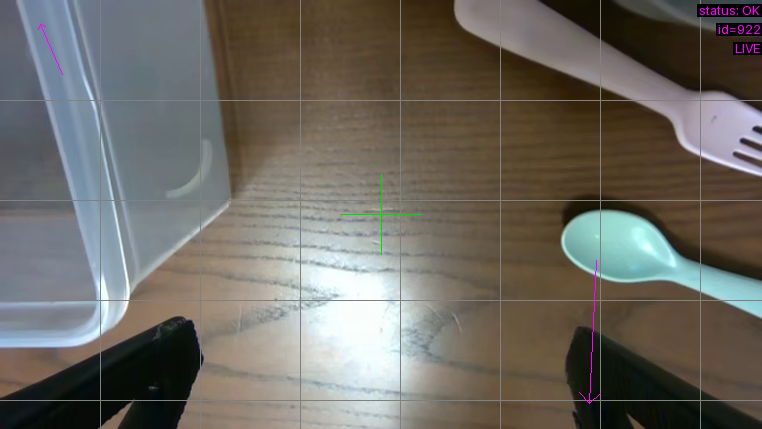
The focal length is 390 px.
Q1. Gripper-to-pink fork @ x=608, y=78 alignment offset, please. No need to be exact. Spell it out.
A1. ninety-six millimetres right and fifty-six millimetres up

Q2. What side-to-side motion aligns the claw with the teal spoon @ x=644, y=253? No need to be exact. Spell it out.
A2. one hundred twenty-five millimetres right

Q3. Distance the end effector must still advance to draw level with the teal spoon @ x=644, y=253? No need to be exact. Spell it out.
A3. eighty-five millimetres

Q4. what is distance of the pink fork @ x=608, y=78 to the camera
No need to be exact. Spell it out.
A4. one hundred sixty-one millimetres

